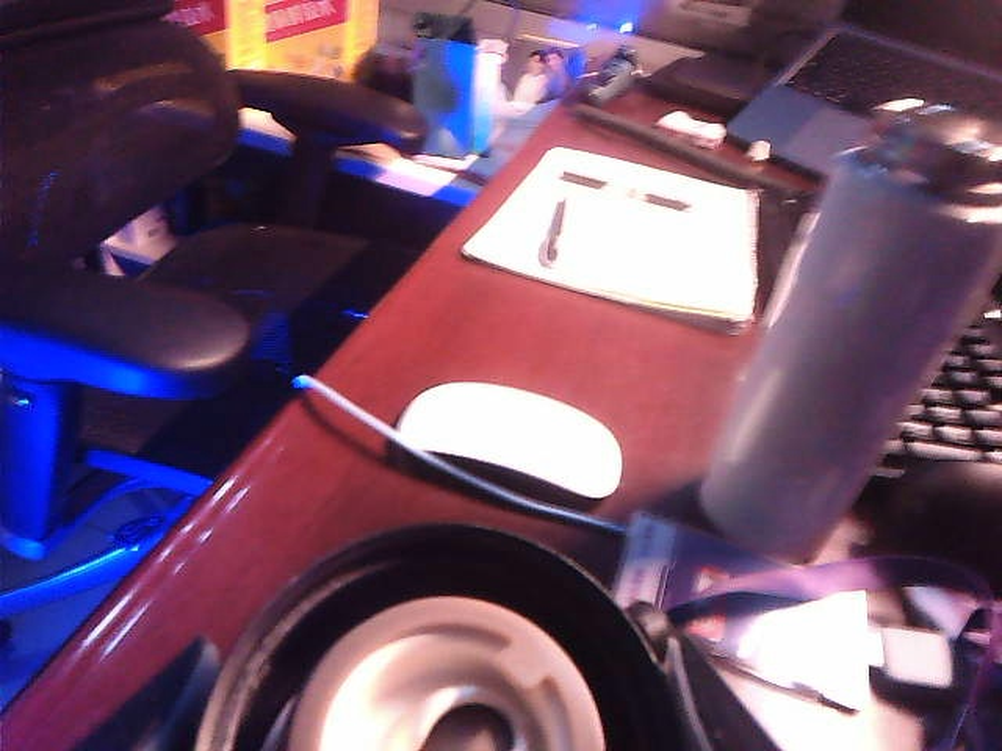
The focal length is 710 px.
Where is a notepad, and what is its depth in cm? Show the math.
Pixel: (600, 226)
Edge pixels: (504, 203), (755, 263)
Size in pixels = √((755 − 504)² + (263 − 203)²) = 258 px
Physical size ≈ 22.2 cm
Depth = focal length × physical size / size in pixels = 710 × 22.2 / 258 = 61.1 cm
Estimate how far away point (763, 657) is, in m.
0.292
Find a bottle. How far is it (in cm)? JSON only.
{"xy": [896, 266], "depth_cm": 25.5}
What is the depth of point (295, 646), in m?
0.099
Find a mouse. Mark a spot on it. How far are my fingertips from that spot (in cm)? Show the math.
Where the fingertips would meet: pixel (443, 650), depth ≈ 9.6 cm
Mouse: pixel (520, 431), depth ≈ 36.9 cm
Ahead = object depth − fingertip depth = 36.9 − 9.6 = 27.3 cm
Right of the fingertips ≈ 1.4 cm
Down from the fingertips ≈ -0.7 cm
Total distance = √(ahead² + right² + down²) = √(27.3² + 1.4² + (-0.7)²) = 27.3 cm
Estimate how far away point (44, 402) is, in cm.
55.8
